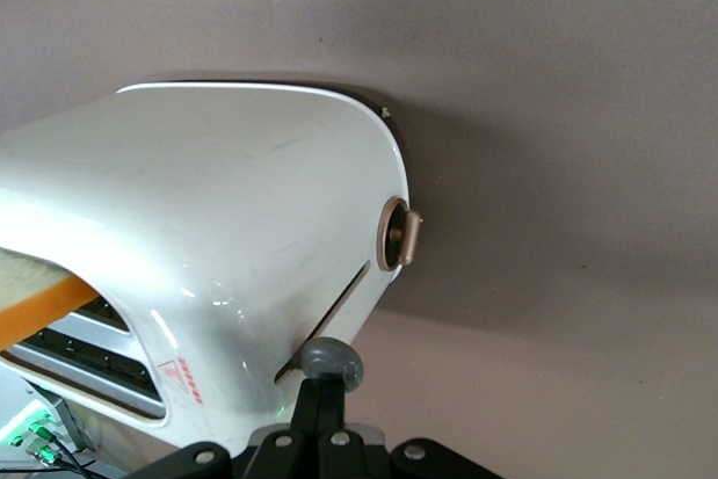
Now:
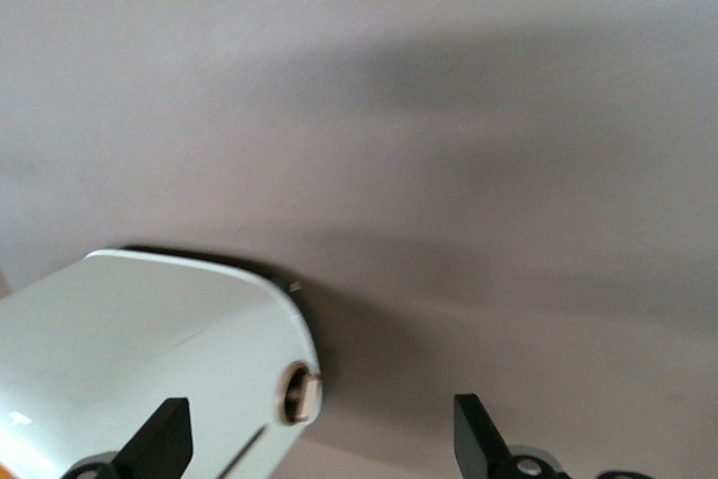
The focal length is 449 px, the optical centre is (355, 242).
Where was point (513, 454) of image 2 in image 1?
on the gripper
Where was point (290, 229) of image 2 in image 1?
[393, 30]
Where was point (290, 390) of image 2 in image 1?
[391, 229]
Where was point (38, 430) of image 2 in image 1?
[124, 225]
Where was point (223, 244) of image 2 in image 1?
[296, 62]
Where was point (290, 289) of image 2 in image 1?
[382, 113]
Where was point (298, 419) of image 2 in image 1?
[401, 261]
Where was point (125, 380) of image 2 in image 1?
[222, 178]
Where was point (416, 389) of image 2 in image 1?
[530, 233]
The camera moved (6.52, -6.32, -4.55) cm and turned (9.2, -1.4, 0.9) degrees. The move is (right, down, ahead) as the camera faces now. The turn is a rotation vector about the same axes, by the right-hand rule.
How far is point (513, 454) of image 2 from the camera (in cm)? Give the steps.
Same point in image 1: it moves with the camera, so can't triangulate
Depth by eye: about 10.7 cm
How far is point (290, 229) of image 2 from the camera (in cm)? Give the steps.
Same point in image 1: (393, 30)
Lens distortion: small
Corrected for the turn = (393, 30) rotated by (-9.2, 1.4, -0.9) degrees = (399, 112)
Parallax in y = 112 - 229 = -117 px
Pixels from centre = 112 - 242 = -130 px
Depth = (focal length * move down - pixels from centre * move ahead) / parallax = (449 * (-6.32) - (-130) * (-4.55)) / (-117) = (-2837.68 - 591.5) / (-117) = -3429.18 / (-117) = 29.3 cm
